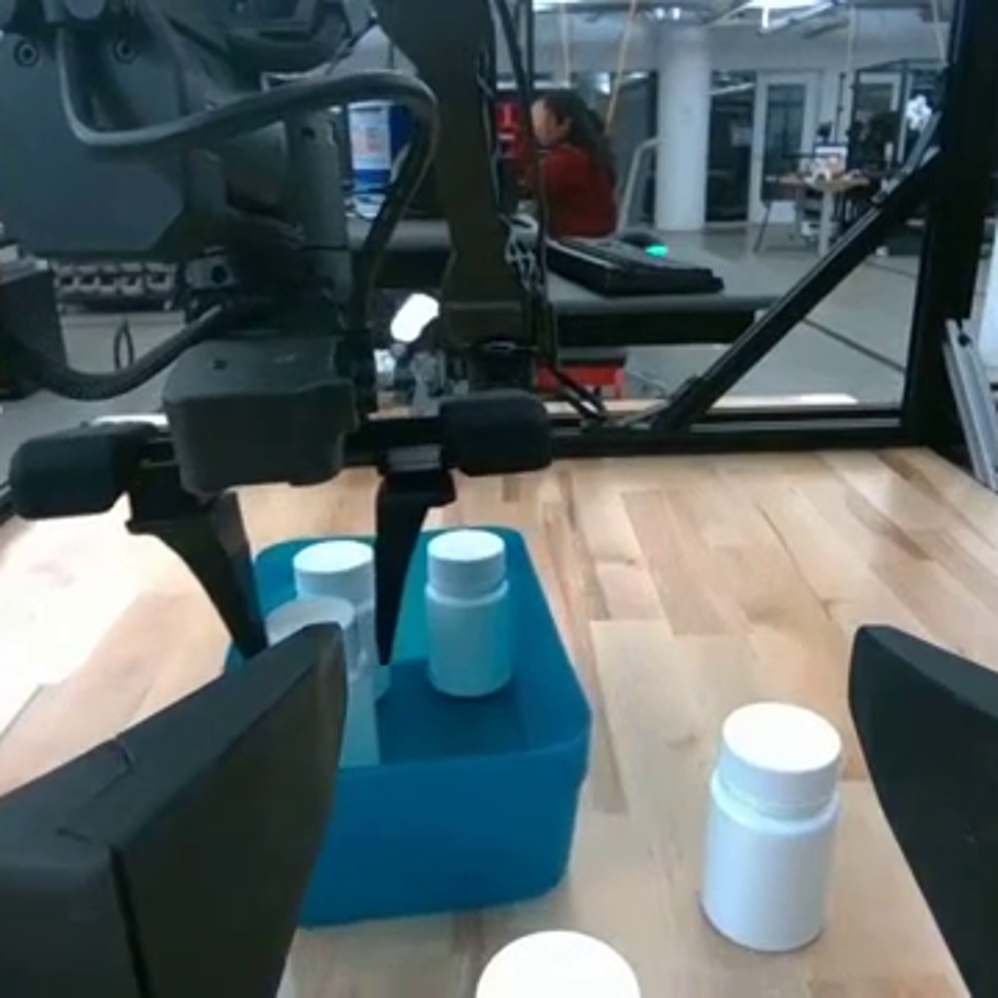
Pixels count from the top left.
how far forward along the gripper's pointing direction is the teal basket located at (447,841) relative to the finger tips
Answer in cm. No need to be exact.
14 centimetres
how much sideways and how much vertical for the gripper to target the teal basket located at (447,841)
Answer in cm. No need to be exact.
3 centimetres left; 15 centimetres down
